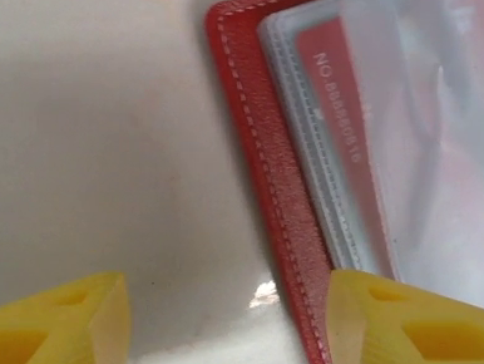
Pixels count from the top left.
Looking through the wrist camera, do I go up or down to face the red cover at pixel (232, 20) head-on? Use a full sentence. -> In the gripper's camera frame, the direction toward the red cover is up.
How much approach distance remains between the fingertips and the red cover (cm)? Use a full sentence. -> The forward distance from the fingertips along the tool axis to the red cover is 5 cm.
